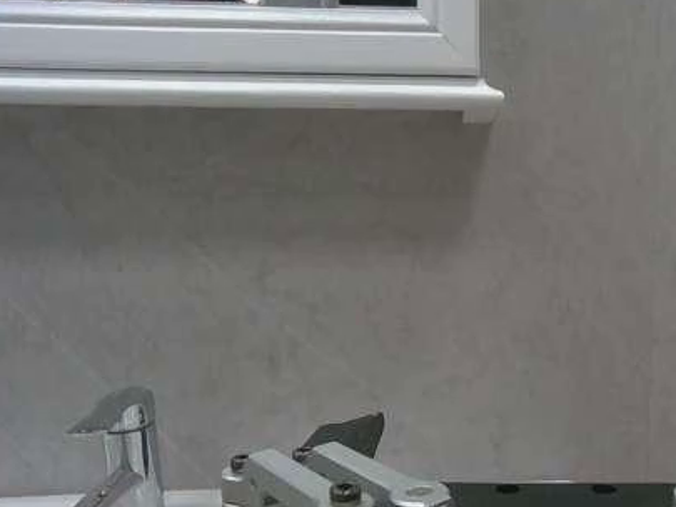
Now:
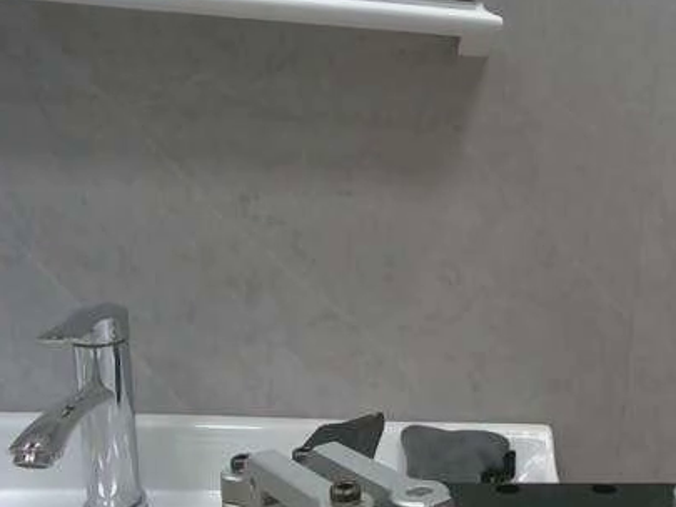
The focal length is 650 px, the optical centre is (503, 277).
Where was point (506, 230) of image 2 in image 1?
[519, 291]
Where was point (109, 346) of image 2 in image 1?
[136, 431]
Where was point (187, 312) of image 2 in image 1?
[211, 389]
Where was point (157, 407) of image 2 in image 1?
[185, 483]
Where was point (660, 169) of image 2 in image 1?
[668, 221]
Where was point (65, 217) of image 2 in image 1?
[90, 303]
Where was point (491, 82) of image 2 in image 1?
[496, 147]
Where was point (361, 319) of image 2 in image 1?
[380, 386]
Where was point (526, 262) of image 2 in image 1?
[541, 321]
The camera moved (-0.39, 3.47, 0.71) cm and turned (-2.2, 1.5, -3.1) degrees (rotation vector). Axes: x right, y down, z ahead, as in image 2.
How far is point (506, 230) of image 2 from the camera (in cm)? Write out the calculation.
In image 1: (519, 291)
Lens distortion: small
With the camera's turn undone = (519, 291) rotated by (2.2, -1.5, 3.1) degrees = (502, 266)
Disparity in y = 266 − 230 = 36 px
Pixels from centre = 266 − 277 = -11 px
Depth = (focal length × move down − pixels from centre × move ahead) ÷ disparity = (650 × 3.47 − (-11) × 0.71) ÷ 36 = (2255.5 − (-7.81)) ÷ 36 = 2263.31 ÷ 36 = 62.9 cm
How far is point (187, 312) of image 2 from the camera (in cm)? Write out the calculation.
In image 1: (211, 389)
Lens distortion: small
With the camera's turn undone = (211, 389) rotated by (2.2, -1.5, 3.1) degrees = (187, 348)
Disparity in y = 348 − 312 = 36 px
Pixels from centre = 348 − 277 = 71 px
Depth = (focal length × move down − pixels from centre × move ahead) ÷ disparity = (650 × 3.47 − 71 × 0.71) ÷ 36 = (2255.5 − 50.41) ÷ 36 = 2205.09 ÷ 36 = 61.3 cm
